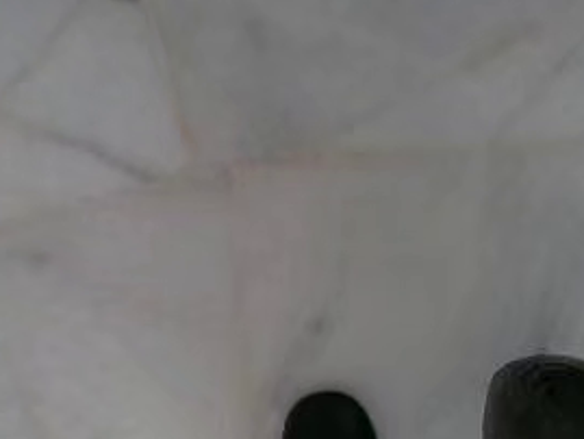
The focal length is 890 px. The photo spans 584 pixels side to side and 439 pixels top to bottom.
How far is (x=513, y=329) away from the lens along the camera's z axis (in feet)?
2.264

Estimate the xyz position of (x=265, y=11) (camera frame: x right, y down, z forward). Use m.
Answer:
(-0.023, -0.161, 0.726)

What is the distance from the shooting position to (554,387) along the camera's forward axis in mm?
92

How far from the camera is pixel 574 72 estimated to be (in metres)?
0.722

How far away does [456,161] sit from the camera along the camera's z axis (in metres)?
0.710

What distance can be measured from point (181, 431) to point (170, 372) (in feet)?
0.152

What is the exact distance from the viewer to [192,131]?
709 millimetres

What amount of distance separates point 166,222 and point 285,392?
16.1cm

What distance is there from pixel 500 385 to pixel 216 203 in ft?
1.981

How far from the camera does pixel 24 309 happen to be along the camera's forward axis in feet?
2.245

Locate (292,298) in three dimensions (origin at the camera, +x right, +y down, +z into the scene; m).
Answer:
(-0.001, 0.062, 0.690)

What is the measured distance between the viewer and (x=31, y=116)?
27.88 inches

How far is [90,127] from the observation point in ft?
2.321

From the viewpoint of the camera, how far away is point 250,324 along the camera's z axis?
0.686 m

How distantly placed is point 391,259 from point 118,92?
0.826ft

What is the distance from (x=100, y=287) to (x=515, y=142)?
335 millimetres

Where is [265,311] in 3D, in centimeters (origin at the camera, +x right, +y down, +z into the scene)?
(-2.1, 7.2, 68.8)

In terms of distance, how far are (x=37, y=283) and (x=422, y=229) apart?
30.2cm
